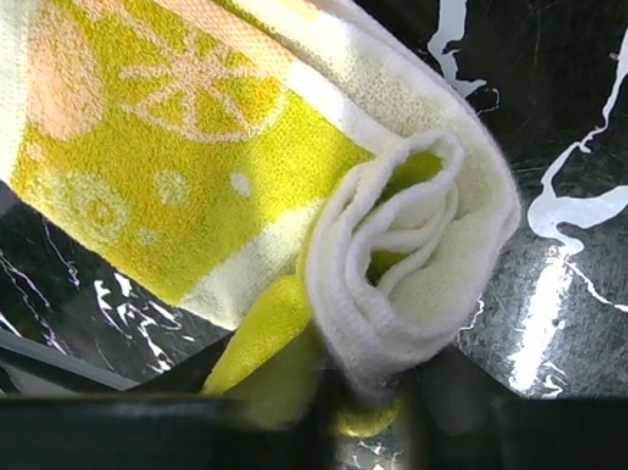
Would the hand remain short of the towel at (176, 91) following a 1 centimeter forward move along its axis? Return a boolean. True
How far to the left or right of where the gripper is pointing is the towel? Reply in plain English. Relative to the jaws, the side-to-side position of the towel is 4.7 centimeters left.
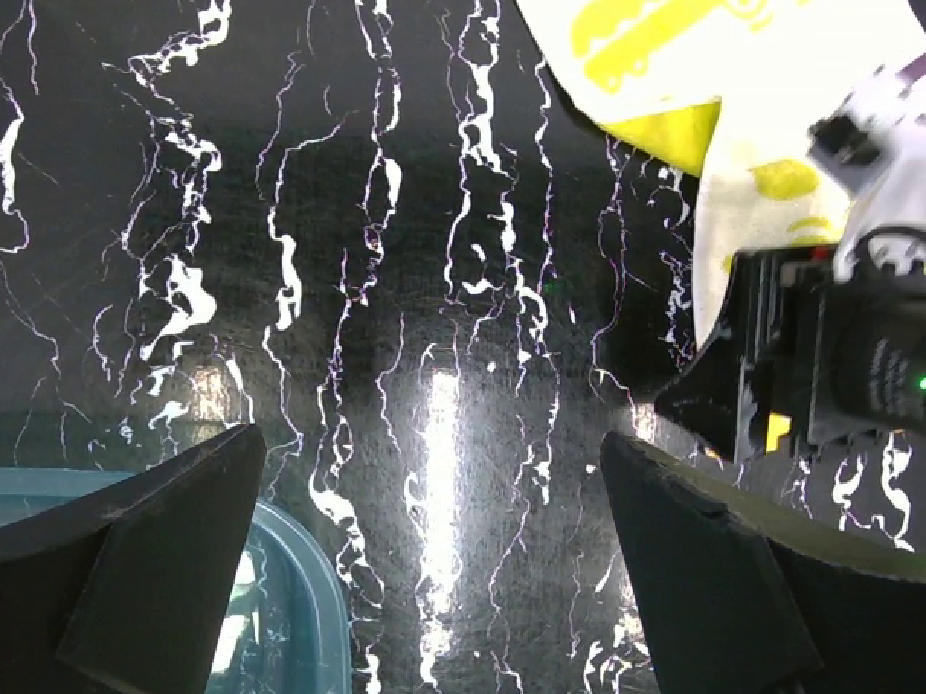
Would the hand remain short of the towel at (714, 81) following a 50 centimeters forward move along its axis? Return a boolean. False
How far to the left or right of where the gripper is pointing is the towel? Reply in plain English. Relative to the jaws, the side-to-side position of the towel is 17.2 centimeters right.
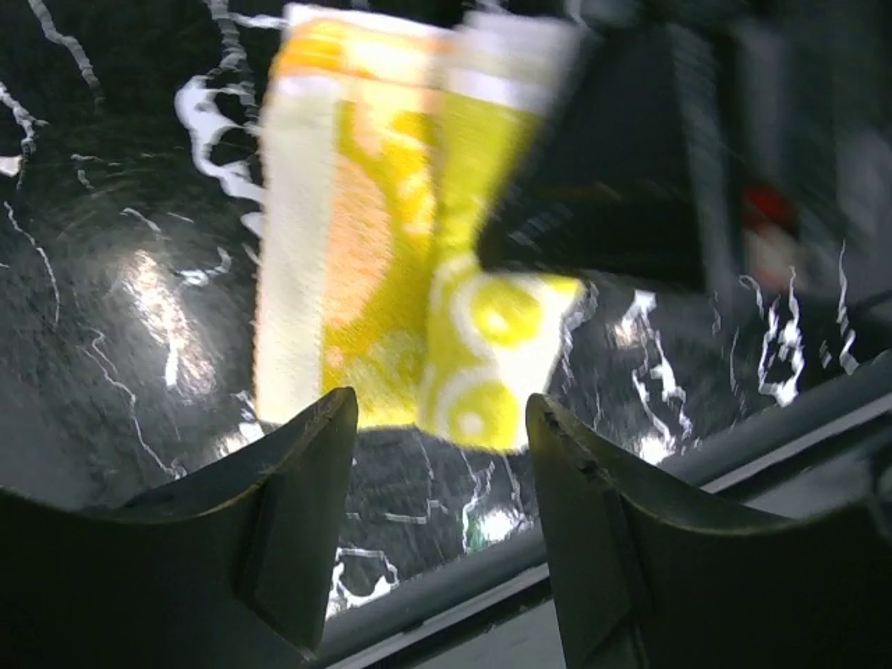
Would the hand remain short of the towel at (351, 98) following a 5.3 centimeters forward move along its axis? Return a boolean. True
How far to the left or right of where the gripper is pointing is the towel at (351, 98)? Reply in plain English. Relative to the jaws, the side-to-side position of the towel at (351, 98) is 2.8 centimeters left.
